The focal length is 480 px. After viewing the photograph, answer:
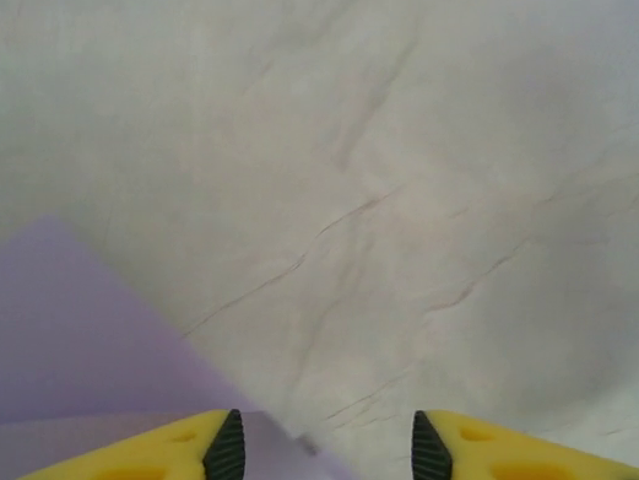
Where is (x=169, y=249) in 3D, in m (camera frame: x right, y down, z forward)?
(-0.043, 0.003, 0.139)

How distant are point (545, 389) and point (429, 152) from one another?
4.51 inches

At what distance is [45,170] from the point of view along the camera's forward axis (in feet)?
0.416

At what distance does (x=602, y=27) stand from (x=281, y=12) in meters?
0.198

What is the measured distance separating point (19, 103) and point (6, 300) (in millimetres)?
51

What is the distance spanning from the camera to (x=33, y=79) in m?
0.128

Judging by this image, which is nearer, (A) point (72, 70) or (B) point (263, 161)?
(A) point (72, 70)

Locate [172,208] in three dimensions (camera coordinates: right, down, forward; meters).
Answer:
(-0.043, -0.009, 0.141)

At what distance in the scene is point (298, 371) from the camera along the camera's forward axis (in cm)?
15.3

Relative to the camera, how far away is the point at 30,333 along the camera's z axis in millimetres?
120

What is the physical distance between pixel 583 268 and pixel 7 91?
23.8cm

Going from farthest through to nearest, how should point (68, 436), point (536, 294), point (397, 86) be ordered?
point (536, 294), point (397, 86), point (68, 436)

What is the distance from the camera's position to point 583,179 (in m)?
0.237

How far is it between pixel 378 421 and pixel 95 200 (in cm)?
11.4

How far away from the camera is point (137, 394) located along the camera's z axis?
0.130 m

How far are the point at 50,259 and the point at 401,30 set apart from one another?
15.1 centimetres

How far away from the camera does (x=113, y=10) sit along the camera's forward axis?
14.0 centimetres

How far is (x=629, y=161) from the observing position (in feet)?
0.855

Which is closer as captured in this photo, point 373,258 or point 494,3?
point 373,258

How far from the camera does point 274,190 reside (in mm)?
157

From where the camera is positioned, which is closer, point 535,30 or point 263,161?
point 263,161

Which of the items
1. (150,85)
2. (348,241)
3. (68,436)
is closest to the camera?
(68,436)

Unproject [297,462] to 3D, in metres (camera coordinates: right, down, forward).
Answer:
(-0.007, 0.070, 0.148)
